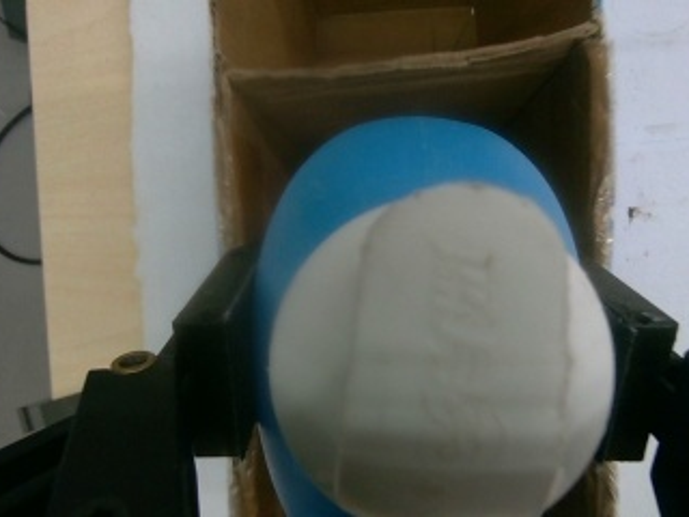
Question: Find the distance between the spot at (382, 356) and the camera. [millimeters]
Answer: approx. 64 millimeters

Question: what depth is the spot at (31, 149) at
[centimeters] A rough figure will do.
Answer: approx. 104 centimeters

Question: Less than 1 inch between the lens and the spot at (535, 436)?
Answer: no

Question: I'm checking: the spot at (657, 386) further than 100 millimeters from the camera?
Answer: no

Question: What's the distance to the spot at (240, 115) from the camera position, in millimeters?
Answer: approx. 130 millimeters

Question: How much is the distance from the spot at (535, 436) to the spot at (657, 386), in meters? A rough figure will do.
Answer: approx. 0.03 meters

